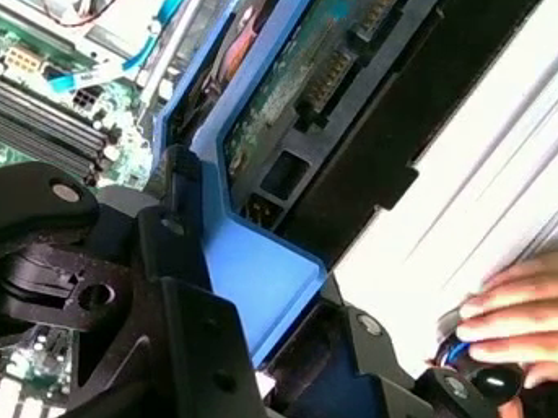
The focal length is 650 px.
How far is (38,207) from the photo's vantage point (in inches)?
3.84

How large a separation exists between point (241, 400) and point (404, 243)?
1.373 ft

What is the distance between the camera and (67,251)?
0.329 feet

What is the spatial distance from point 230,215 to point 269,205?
0.045ft

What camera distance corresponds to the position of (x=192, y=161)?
154mm

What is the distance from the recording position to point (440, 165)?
18.25 inches

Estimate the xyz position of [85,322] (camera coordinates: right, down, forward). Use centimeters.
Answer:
(-3.4, 2.0, 10.8)

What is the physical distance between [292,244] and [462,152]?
0.351 meters

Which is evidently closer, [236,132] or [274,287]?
[274,287]

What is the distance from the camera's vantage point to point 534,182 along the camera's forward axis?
479mm

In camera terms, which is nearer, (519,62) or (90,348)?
(90,348)

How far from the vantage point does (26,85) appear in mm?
380

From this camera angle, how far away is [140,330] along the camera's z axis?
0.309 feet

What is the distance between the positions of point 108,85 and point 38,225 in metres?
0.313

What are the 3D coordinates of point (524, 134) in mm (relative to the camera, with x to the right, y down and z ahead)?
(164, -49, 462)

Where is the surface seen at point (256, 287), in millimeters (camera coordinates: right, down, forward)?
(-5, 16, 134)

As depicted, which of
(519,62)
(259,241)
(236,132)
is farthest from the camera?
(519,62)

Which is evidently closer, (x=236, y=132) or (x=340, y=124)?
(x=340, y=124)

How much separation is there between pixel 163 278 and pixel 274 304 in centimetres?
4.5

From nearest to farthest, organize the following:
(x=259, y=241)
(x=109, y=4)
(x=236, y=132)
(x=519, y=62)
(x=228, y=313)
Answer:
(x=228, y=313) < (x=259, y=241) < (x=236, y=132) < (x=109, y=4) < (x=519, y=62)

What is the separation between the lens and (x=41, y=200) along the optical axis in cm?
10.0

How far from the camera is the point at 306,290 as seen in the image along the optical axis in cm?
13.3

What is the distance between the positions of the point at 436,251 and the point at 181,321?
0.427 metres
